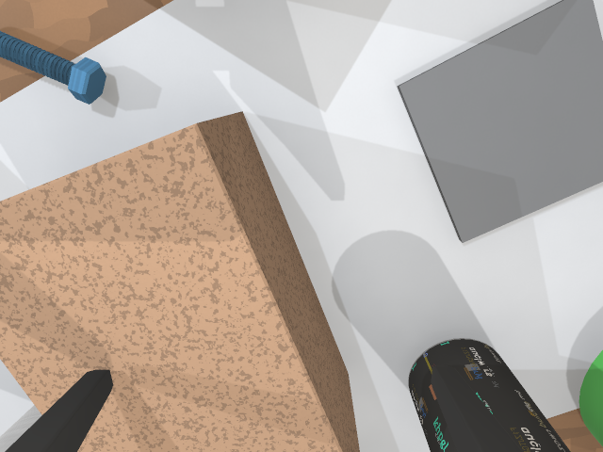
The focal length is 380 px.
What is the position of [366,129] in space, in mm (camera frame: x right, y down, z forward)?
(30, -44, 174)

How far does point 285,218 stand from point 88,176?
0.313 feet

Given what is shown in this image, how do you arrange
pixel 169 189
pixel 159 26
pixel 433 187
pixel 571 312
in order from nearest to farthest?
pixel 169 189 < pixel 159 26 < pixel 433 187 < pixel 571 312

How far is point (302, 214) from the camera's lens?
18.8cm

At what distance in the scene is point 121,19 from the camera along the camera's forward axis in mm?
163

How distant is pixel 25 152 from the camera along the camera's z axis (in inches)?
7.08

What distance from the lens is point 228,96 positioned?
17.1 centimetres

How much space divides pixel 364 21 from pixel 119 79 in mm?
109

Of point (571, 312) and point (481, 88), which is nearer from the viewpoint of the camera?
point (481, 88)

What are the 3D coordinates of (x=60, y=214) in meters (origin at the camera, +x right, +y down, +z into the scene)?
(-0.068, -0.003, 0.108)

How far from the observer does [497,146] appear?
6.76 inches

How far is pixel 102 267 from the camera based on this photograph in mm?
113

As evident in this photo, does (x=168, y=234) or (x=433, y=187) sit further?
(x=433, y=187)

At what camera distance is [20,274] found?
0.114 m

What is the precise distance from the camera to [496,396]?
0.165m

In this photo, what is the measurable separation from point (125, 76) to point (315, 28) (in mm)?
85

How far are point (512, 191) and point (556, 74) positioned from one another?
5.1 cm
